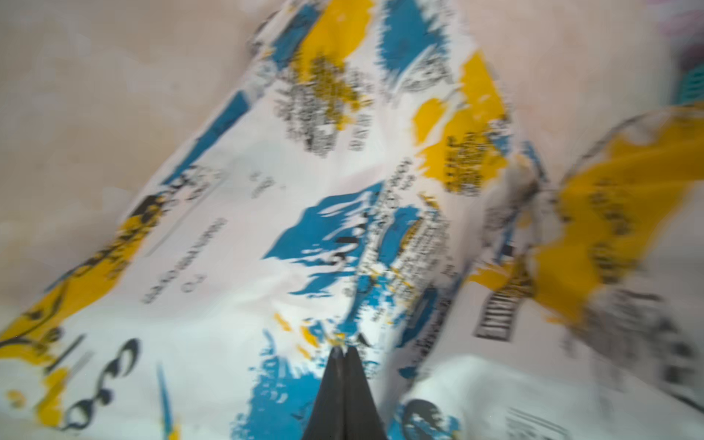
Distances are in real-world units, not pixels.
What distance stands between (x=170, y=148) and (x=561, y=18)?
377 millimetres

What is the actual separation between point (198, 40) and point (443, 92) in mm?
164

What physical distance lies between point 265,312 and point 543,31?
0.349 m

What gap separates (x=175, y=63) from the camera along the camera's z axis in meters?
0.129

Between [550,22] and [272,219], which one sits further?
[550,22]

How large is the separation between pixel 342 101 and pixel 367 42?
4.1 cm

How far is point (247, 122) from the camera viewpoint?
0.140 metres

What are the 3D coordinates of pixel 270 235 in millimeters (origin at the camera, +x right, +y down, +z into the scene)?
(-48, 9, 146)

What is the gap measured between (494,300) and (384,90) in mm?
151

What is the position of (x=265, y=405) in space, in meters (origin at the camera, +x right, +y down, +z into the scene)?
(-0.052, 0.104, 0.147)

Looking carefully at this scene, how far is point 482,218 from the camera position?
21.9 cm

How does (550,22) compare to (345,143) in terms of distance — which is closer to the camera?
(345,143)

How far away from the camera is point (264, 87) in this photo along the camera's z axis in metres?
0.143

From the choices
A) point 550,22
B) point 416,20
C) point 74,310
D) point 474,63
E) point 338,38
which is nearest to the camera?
point 74,310

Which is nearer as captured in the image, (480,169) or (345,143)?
(345,143)

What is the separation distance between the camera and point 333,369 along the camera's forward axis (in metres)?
0.079

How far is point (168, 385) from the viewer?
0.399ft

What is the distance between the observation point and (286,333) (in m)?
0.152

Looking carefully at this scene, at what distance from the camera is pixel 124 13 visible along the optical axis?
11.9 centimetres

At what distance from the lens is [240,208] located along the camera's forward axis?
0.139m

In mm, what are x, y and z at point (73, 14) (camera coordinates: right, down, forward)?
(-131, -90, 111)

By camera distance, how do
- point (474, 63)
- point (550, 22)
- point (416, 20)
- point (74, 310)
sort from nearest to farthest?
point (74, 310) < point (416, 20) < point (474, 63) < point (550, 22)

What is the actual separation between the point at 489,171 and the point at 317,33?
168mm
